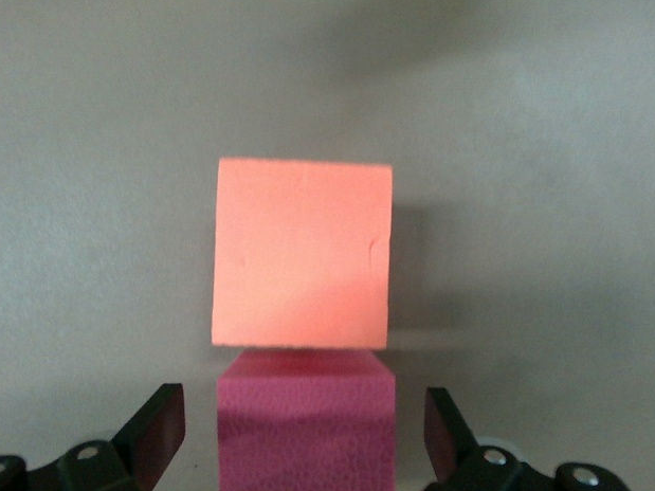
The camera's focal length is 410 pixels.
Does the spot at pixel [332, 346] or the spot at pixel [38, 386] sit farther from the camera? The spot at pixel [38, 386], it's more distant.
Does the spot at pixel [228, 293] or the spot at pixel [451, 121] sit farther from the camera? The spot at pixel [451, 121], it's more distant.
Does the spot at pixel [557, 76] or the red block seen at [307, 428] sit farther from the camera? The spot at pixel [557, 76], it's more distant.
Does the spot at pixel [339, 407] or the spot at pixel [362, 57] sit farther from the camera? The spot at pixel [362, 57], it's more distant.
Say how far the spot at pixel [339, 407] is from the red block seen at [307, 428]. The distance is about 0.4 in.
